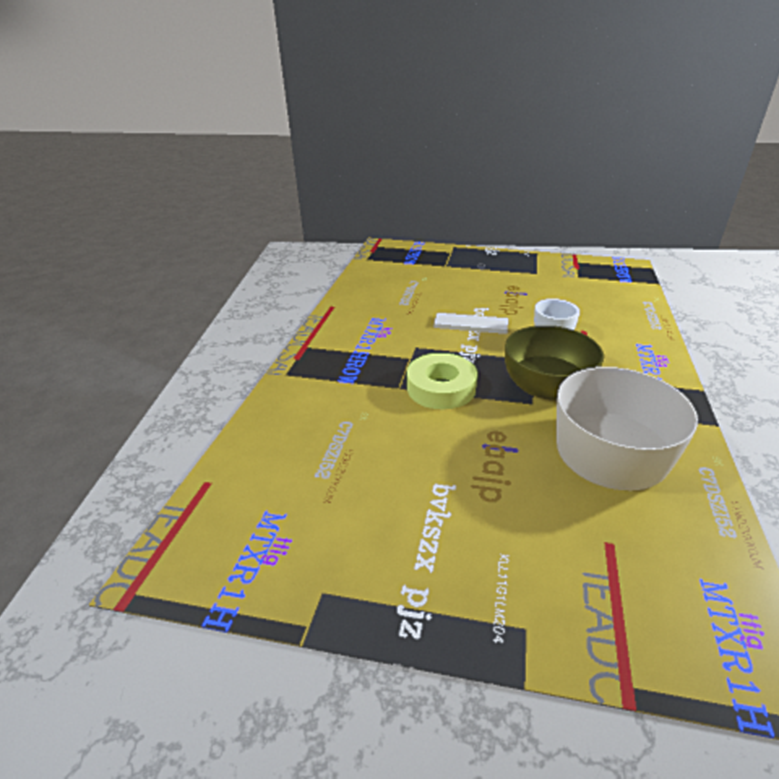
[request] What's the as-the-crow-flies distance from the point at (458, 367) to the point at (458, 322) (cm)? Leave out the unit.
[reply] 12
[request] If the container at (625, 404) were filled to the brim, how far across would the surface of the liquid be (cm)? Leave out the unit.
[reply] 10
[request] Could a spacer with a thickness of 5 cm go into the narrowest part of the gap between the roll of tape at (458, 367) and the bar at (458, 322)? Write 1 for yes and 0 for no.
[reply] 1
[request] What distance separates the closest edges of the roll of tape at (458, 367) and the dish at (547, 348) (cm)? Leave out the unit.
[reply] 3
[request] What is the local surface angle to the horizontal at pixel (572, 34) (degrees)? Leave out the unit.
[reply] 90
